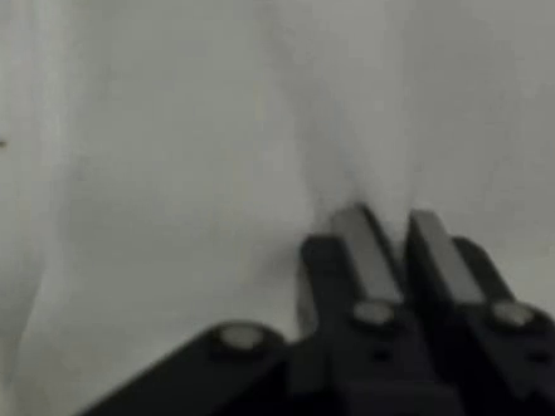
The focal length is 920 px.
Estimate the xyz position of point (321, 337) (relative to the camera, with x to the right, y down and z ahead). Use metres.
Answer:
(0.006, 0.018, 0.132)

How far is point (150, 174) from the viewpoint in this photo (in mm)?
166

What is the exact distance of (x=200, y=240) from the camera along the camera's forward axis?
167 millimetres

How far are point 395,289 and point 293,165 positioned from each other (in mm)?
34

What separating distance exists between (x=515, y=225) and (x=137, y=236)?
0.078 meters

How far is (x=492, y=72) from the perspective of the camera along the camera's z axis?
0.185 metres

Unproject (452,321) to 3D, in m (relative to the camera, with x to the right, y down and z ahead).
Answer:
(0.025, 0.016, 0.138)

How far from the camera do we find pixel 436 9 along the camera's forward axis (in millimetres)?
177

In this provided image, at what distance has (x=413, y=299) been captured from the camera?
0.497 feet

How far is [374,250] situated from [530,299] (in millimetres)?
56

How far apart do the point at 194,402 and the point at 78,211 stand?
0.227ft

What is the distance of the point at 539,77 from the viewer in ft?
0.615

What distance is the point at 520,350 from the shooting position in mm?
126

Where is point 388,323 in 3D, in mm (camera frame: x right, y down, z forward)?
(15, 16, 129)

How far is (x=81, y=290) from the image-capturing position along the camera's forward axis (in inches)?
6.70

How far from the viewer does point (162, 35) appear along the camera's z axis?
0.538 feet

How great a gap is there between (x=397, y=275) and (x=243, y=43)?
0.165 feet
